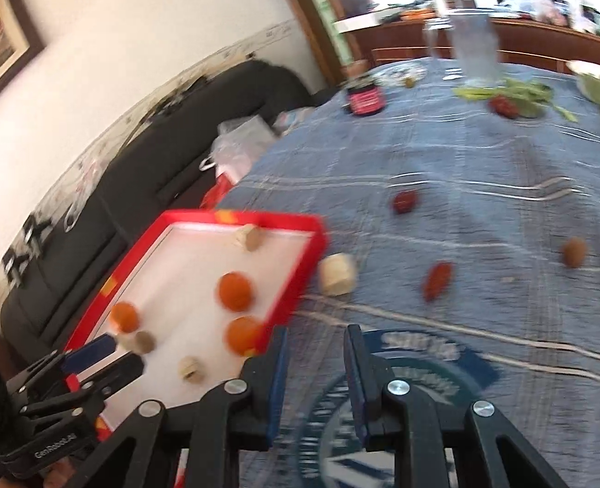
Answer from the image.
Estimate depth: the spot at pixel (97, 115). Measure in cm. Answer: 93.3 cm
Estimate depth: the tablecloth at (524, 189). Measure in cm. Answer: 20.0 cm
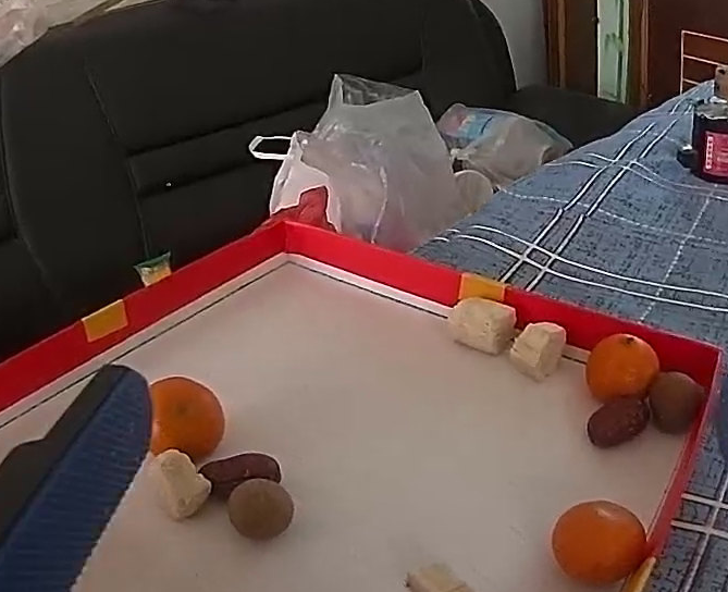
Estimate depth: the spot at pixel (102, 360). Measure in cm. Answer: 32.0 cm
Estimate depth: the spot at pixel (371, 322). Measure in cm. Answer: 35.3 cm
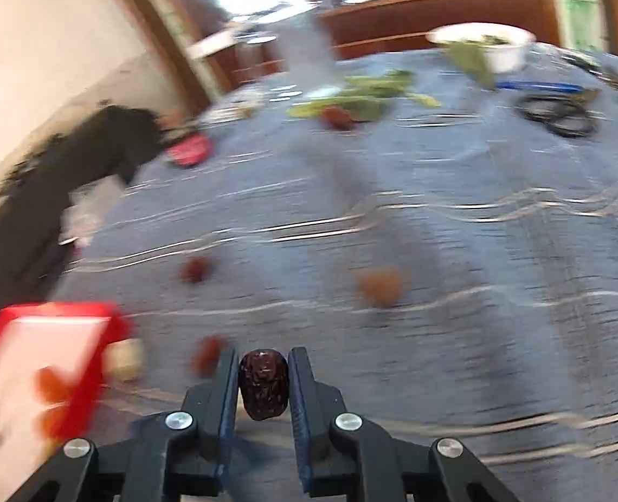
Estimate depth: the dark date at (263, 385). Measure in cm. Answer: 10.6 cm
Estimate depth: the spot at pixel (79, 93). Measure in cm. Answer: 111.9 cm
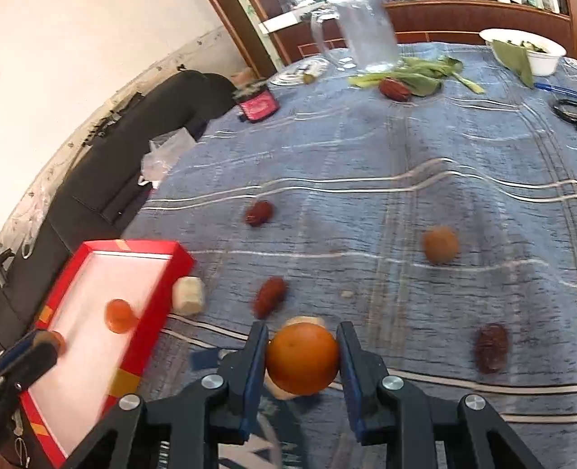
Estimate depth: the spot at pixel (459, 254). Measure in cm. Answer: 15.1 cm
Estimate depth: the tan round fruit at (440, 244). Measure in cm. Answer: 14.6 cm
